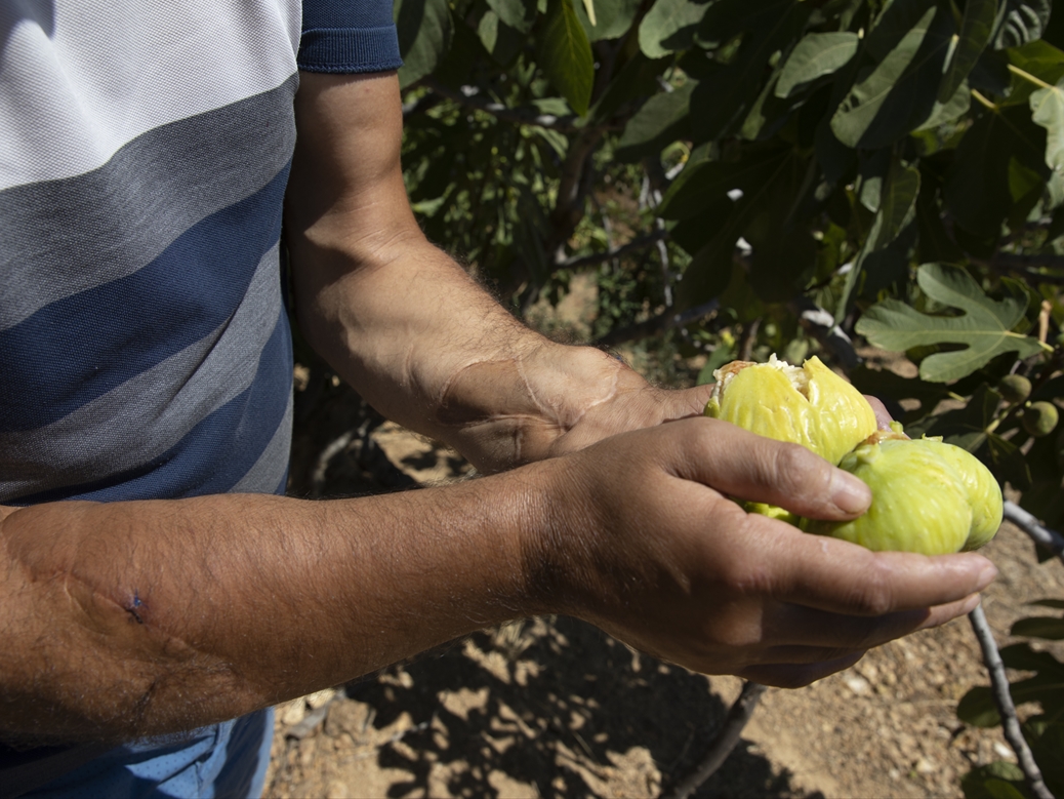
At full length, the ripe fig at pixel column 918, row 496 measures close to 7.0 cm.
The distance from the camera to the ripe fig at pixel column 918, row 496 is 38.9 cm.
